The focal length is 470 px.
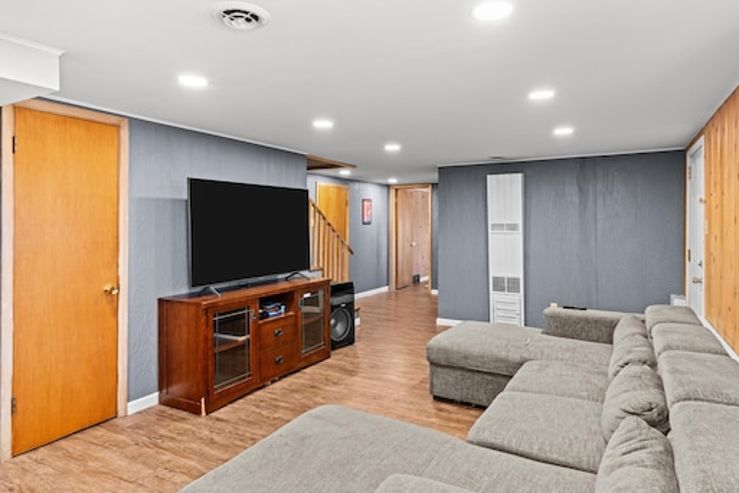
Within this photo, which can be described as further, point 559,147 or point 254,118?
point 559,147

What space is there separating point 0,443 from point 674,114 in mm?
5067

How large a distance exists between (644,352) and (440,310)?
13.3 ft

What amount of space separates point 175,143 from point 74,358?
70.3 inches

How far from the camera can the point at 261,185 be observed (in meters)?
4.70

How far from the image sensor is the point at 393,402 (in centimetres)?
378

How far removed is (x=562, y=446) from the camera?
2095mm

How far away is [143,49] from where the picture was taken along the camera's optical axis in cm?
223

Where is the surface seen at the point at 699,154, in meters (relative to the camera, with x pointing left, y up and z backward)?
(-3.05, 0.85, -4.31)

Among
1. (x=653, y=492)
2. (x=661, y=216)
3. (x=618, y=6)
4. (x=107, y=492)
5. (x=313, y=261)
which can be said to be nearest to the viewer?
(x=653, y=492)

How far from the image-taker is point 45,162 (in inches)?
122

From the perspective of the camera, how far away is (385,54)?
226 centimetres

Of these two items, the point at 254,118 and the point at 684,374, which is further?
the point at 254,118

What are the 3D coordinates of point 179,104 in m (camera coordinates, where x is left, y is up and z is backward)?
(1.31, 0.98, -3.25)

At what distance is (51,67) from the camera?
7.43 feet

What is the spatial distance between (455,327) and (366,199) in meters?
5.27

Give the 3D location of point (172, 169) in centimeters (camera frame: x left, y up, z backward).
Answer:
(163, 64, -392)

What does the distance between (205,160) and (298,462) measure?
3040mm

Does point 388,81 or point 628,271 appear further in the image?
point 628,271

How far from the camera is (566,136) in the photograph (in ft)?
14.4

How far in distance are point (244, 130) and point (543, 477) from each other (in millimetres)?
3466

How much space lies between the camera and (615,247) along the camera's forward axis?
546cm

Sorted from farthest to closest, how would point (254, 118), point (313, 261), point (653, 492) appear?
point (313, 261), point (254, 118), point (653, 492)
